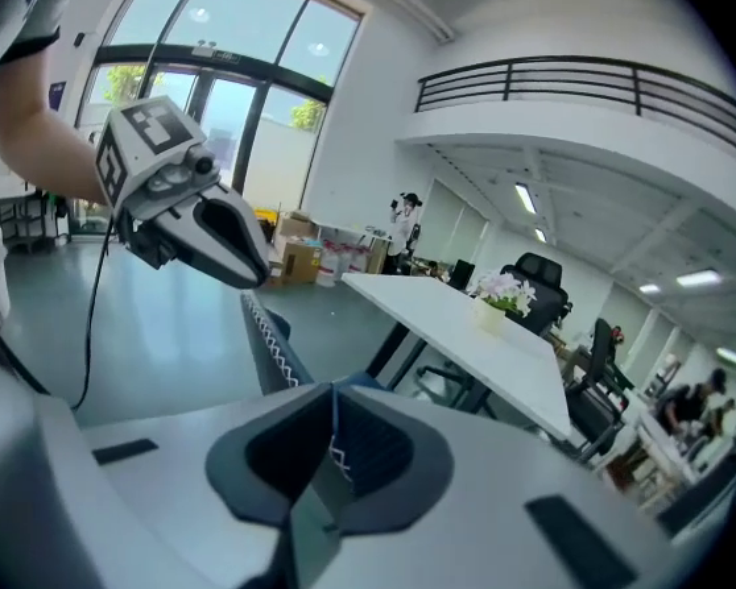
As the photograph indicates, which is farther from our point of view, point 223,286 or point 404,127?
point 404,127

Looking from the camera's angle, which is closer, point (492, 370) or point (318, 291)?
point (492, 370)

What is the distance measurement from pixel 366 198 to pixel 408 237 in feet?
3.189

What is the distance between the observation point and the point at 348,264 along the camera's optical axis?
2948 millimetres

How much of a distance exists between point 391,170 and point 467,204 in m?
2.924

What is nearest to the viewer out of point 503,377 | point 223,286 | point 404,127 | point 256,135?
point 503,377

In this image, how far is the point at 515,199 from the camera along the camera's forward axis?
153.21 inches

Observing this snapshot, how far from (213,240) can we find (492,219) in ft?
23.394

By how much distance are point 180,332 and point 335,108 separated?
3.251 metres

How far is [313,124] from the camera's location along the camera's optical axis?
2327 mm

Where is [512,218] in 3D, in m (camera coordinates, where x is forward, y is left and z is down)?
(5.198, -4.402, -2.237)

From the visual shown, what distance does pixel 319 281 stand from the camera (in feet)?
8.448

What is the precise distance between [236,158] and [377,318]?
2831 millimetres

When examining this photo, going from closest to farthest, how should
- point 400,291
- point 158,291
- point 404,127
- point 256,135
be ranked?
point 400,291 < point 158,291 < point 256,135 < point 404,127

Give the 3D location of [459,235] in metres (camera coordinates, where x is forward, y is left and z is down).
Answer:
(5.290, -2.598, -1.638)

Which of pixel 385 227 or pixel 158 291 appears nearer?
pixel 158 291

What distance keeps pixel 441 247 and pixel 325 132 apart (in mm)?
3866

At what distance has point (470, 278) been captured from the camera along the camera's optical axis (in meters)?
5.543

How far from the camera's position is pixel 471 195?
462.1cm

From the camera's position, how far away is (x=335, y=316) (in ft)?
6.454

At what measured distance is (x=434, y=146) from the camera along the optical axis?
3.155 m

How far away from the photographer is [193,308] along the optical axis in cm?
122.2

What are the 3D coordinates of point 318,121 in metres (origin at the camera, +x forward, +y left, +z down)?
(2.345, 0.665, -2.621)
